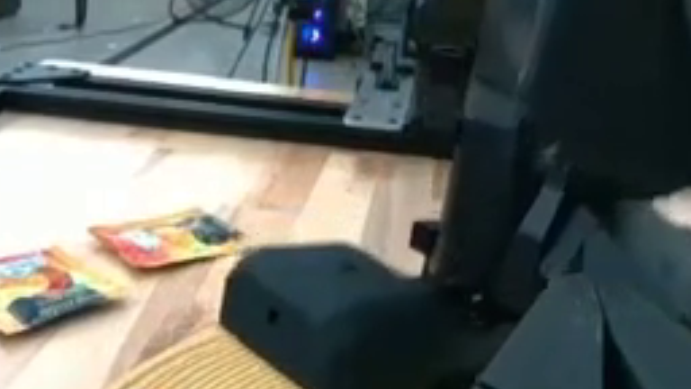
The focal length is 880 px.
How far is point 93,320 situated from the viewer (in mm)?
494

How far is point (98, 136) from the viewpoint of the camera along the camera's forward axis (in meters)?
0.776

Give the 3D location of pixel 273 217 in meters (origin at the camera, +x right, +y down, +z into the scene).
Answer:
(-0.047, 0.016, 0.646)

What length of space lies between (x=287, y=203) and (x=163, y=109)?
219mm

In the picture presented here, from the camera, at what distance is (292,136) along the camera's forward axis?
2.715 feet

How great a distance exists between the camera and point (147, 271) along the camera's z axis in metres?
0.554

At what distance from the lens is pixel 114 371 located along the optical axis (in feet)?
1.464

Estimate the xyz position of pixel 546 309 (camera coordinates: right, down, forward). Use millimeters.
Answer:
(22, 13, 94)

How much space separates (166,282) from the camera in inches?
21.15

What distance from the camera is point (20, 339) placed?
18.70 inches

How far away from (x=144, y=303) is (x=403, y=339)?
1.040 ft

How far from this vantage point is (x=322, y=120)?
2.750 ft

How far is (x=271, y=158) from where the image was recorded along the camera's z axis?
2.481 ft

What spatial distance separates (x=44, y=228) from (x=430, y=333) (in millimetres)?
430

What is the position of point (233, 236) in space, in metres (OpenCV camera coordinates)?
(-0.070, 0.027, 0.604)

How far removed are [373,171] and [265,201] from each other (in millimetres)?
107
